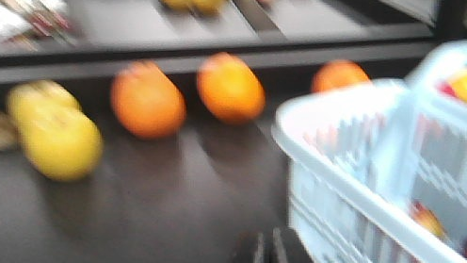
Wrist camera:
<question>In comparison with the apple, is the basket seen at (376, 146) positioned left or right in the photo?</question>
<answer>right</answer>
<question>Hey, can you tell me if the apple is narrower than 4 cm?</question>
<answer>nope</answer>
